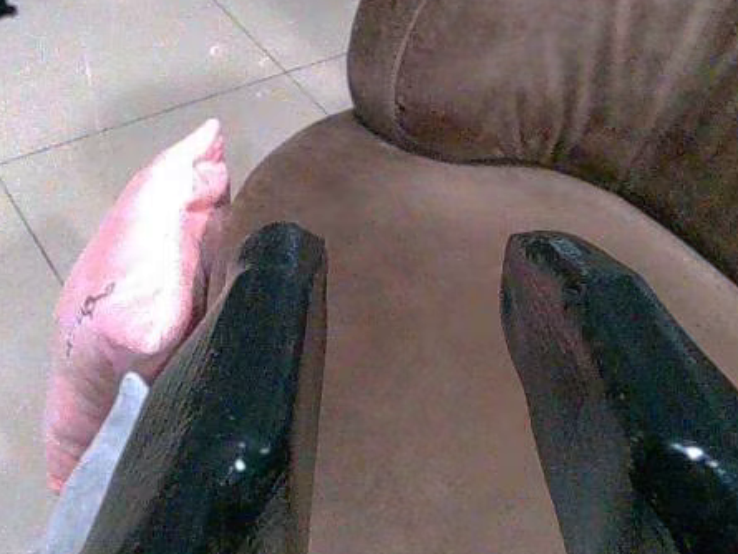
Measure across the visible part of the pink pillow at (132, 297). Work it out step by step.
Physical span ≈ 33.5 cm
Edges: (45, 432), (223, 158)
Apparent span = √((223 − 45)² + (432 − 158)²) = 327 px
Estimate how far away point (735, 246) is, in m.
0.63
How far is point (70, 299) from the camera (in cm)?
61.9
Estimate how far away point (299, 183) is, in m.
0.61
